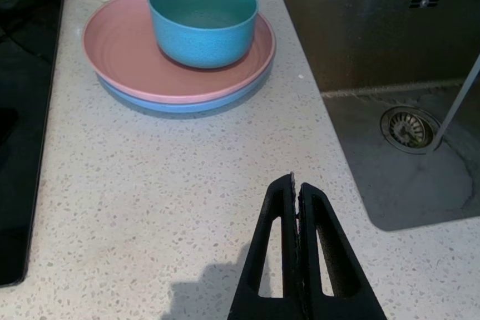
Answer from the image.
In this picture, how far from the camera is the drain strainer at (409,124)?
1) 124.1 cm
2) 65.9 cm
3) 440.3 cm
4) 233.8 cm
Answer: 2) 65.9 cm
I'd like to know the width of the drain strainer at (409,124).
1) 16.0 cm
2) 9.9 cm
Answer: 2) 9.9 cm
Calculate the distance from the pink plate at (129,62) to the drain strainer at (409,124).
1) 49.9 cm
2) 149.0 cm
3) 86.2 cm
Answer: 1) 49.9 cm
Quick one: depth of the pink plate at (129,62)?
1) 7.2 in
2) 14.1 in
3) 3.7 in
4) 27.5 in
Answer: 2) 14.1 in
